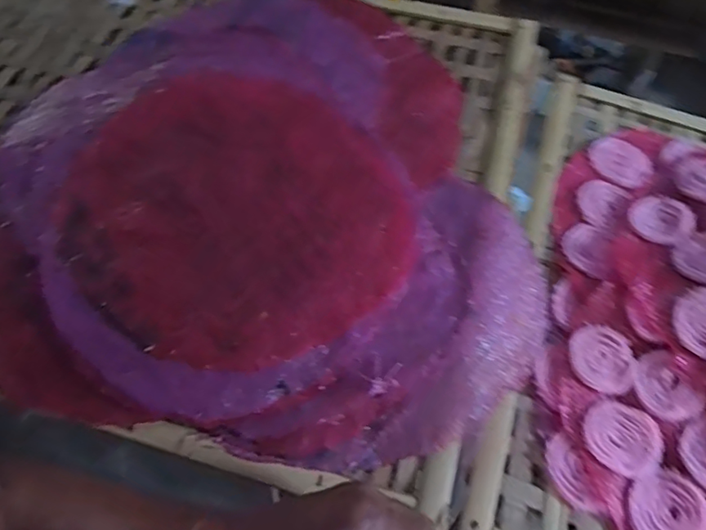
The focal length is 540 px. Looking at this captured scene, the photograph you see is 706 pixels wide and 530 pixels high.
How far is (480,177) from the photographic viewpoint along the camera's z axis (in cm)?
58.9

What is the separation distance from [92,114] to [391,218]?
0.361 m

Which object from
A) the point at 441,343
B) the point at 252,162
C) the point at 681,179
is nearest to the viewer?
the point at 441,343

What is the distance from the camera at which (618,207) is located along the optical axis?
62.9 centimetres

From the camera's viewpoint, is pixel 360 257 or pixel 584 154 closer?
pixel 360 257

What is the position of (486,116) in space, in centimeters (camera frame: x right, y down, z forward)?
(15.9, -17.6, 62.5)

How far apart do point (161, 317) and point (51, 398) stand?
0.114 metres

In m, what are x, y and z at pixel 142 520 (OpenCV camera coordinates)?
(-0.143, 0.174, 0.382)

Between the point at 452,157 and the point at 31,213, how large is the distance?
449mm

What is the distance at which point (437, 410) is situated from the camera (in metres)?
0.494

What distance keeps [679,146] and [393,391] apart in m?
0.506

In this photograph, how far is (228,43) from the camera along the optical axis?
0.676 metres

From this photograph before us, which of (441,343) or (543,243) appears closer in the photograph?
(441,343)

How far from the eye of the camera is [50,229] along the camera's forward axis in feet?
1.788

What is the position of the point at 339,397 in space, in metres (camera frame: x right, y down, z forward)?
(-0.011, 0.118, 0.488)

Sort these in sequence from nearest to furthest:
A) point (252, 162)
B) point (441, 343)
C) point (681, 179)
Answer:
point (441, 343) → point (252, 162) → point (681, 179)

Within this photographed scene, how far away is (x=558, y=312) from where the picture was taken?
22.53 inches

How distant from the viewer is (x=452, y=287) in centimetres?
53.4

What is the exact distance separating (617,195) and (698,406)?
0.255 meters

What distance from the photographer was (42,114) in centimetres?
62.9

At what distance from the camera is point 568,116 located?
0.711 meters

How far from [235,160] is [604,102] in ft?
1.683

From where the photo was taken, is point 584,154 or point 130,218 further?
point 584,154
